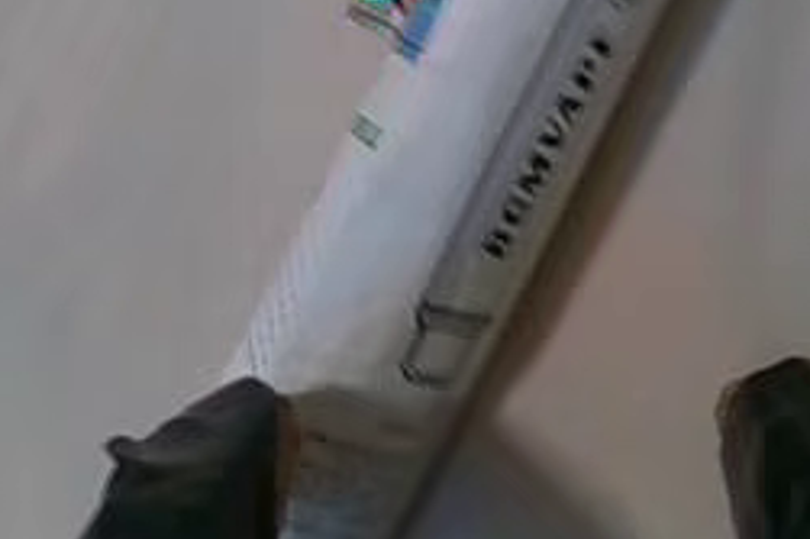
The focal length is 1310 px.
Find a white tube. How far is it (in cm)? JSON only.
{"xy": [401, 279], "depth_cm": 11.3}
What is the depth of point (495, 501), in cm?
12.0
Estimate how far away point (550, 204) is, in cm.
11.4
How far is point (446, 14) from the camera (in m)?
0.111
